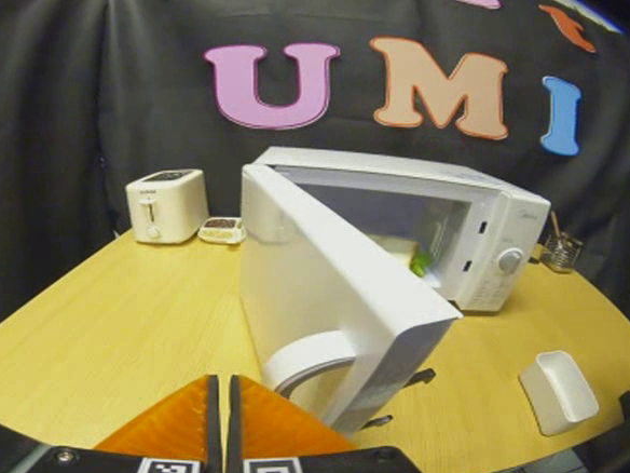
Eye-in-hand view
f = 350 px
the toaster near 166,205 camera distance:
62 cm
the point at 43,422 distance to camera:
21 cm
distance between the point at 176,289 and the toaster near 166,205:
22 cm
